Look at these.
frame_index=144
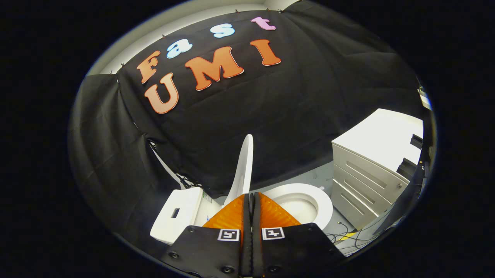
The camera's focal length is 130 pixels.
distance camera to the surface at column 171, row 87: 80.8 cm
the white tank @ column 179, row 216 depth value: 34.7 cm
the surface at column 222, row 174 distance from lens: 129.9 cm
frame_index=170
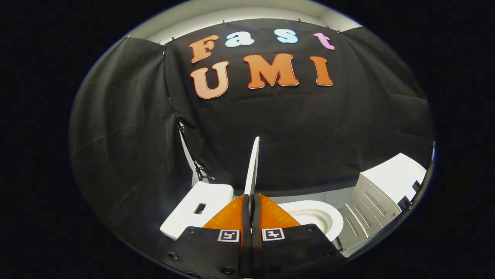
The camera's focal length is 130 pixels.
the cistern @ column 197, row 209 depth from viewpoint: 38.3 cm
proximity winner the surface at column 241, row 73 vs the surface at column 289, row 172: The surface at column 241, row 73
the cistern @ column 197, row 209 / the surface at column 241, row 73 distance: 107.0 cm
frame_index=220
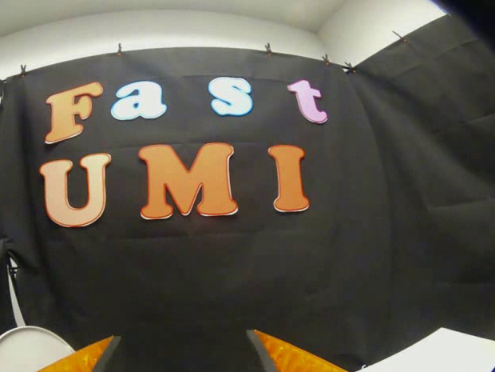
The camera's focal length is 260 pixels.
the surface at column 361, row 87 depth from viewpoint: 151.3 cm
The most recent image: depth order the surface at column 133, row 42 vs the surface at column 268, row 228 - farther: The surface at column 133, row 42
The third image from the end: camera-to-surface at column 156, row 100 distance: 83.6 cm
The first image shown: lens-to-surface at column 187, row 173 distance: 129.6 cm
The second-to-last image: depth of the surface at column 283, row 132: 104.1 cm
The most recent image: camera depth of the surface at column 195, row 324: 97.6 cm
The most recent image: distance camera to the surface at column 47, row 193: 94.8 cm
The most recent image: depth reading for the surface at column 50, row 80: 107.9 cm
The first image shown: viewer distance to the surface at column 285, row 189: 60.0 cm
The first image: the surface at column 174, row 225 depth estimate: 29.6 cm
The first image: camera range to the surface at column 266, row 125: 105.9 cm
